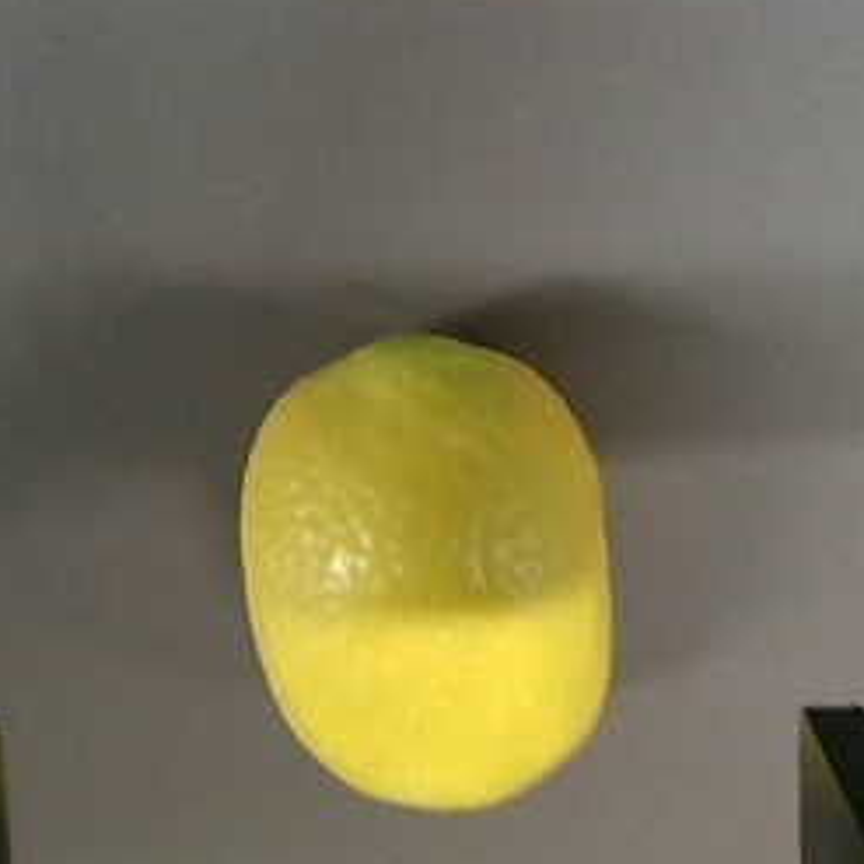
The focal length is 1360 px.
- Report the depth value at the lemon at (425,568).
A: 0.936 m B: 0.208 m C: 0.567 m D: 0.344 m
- B: 0.208 m
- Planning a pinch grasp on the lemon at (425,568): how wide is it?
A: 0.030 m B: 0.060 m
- B: 0.060 m
